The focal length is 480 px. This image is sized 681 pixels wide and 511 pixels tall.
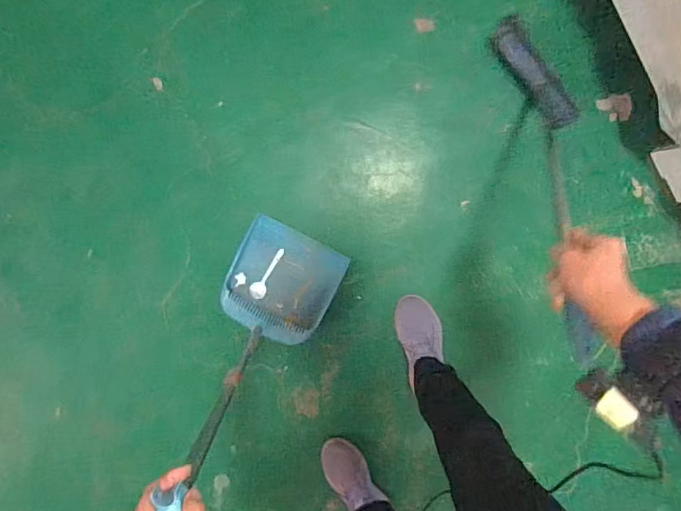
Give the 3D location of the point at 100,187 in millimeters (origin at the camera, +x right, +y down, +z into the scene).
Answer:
(-567, -159, 1136)

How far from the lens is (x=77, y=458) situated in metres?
1.191

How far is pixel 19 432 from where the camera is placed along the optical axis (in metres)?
1.219

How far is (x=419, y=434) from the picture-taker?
3.697 feet

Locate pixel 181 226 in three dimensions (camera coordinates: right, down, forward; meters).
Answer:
(-0.367, -0.068, 1.115)

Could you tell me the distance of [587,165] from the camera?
1047mm

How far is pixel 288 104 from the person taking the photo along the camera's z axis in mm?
1064

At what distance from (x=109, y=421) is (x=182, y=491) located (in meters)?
0.873

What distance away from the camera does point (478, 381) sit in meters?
1.084

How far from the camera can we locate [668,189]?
104.0 centimetres

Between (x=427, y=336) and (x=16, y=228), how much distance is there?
989 millimetres

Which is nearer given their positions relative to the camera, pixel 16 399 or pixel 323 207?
pixel 323 207

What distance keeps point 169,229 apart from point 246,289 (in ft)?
0.780

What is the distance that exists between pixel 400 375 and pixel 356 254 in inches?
11.88

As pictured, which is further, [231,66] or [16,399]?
[16,399]

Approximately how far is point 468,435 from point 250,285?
553 mm

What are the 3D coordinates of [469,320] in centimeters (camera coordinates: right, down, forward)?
(29.1, 14.7, 108.7)

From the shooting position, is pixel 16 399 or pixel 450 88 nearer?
pixel 450 88

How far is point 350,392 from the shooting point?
1.132m

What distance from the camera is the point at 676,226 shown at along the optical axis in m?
1.055

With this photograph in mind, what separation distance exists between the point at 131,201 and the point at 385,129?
611 millimetres
